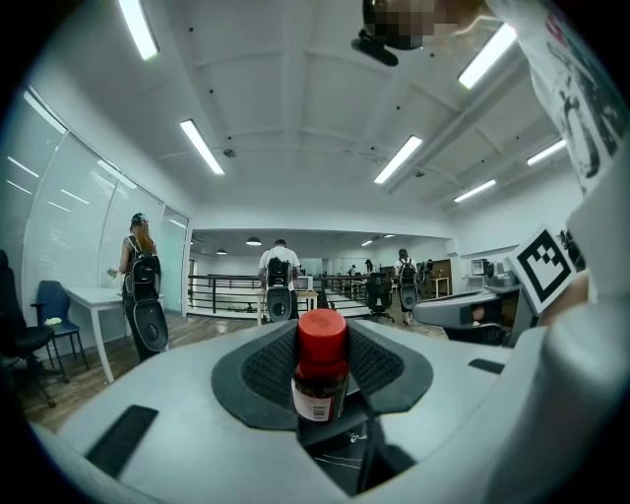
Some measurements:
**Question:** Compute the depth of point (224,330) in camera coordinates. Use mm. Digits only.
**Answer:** 2290

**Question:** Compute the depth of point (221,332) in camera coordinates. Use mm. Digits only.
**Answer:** 2176

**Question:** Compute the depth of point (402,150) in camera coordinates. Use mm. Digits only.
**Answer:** 1812

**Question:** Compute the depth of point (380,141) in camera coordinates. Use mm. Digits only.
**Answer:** 2533

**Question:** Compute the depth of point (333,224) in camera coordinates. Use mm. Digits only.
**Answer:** 3629

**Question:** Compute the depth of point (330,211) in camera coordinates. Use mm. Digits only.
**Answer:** 3677

